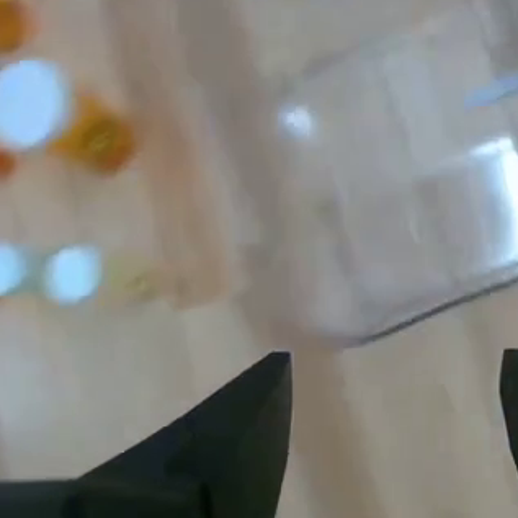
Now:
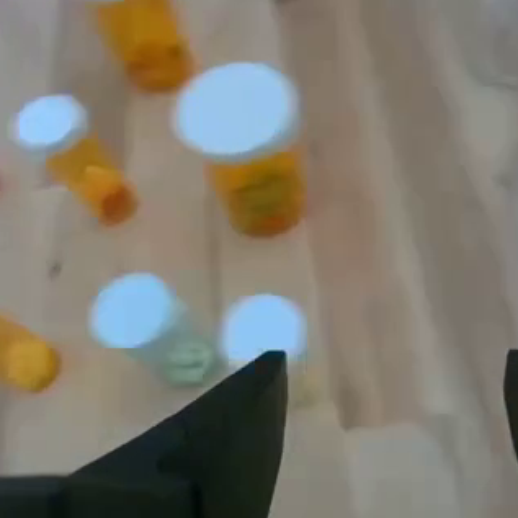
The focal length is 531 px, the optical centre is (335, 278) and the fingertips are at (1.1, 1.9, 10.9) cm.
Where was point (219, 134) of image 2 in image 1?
[22, 131]
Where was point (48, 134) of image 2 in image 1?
out of view
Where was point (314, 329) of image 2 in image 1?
[154, 243]
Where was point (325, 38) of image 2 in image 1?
out of view
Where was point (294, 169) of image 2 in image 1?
[111, 120]
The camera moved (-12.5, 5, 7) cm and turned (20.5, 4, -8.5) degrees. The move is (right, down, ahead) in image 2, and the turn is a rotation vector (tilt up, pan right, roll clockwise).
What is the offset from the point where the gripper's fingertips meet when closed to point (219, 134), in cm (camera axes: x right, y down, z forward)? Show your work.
In image 1: (22, 131)
Lens distortion: small
Corrected for the turn = (22, 131) rotated by (-20.5, -4, 8.5) degrees = (-2, 275)
Parallax in x = -2 − 219 = -221 px
Pixels from centre = -2 − 335 = -337 px
Depth = (focal length × move right − pixels from centre × move ahead) ÷ parallax = (531 × (-12.5) − (-337) × 7) ÷ (-221) = (-6637.5 − (-2359)) ÷ (-221) = -4278.5 ÷ (-221) = 19.4 cm
Right of the camera = (x − centre x) × depth ÷ focal length = (219 − 335) × 19.4 ÷ 531 = -4.2 cm
Down from the camera = (y − centre y) × depth ÷ focal length = (134 − 278) × 19.4 ÷ 531 = -5.3 cm
Offset = (right, down, depth) − fingertips = (-4.2, -5.3, 19.4) − (1.1, 1.9, 10.9) = (-5.3, -7.2, 8.5) cm
Between the fingers? no
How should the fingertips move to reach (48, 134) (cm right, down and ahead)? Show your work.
In image 1: out of view, so can't triangulate
Depth ≈ 20.4 cm
Right of the camera = (x − centre x) × depth ÷ focal length = (48 − 335) × 20.4 ÷ 531 = -11.0 cm
Down from the camera = (y − centre y) × depth ÷ focal length = (134 − 278) × 20.4 ÷ 531 = -5.5 cm
Offset = (right, down, depth) − fingertips = (-11.0, -5.5, 20.4) − (1.1, 1.9, 10.9) = (-12.1, -7.4, 9.5) cm
Between the fingers? no
